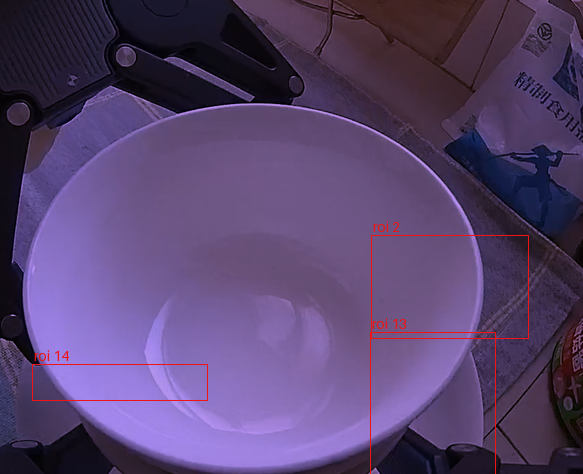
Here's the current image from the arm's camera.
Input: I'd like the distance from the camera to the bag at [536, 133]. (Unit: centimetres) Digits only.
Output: 29.9
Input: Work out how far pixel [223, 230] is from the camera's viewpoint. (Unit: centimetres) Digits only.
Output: 15.1
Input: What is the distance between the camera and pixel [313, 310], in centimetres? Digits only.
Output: 14.3
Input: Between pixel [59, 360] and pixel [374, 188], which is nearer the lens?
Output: pixel [59, 360]
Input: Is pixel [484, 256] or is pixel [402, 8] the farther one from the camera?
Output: pixel [402, 8]
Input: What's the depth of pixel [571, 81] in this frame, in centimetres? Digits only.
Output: 29.6
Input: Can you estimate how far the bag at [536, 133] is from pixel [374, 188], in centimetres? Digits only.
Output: 22.3
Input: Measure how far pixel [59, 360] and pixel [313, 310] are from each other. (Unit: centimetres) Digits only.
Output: 7.6
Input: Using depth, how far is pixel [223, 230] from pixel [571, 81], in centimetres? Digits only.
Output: 28.8
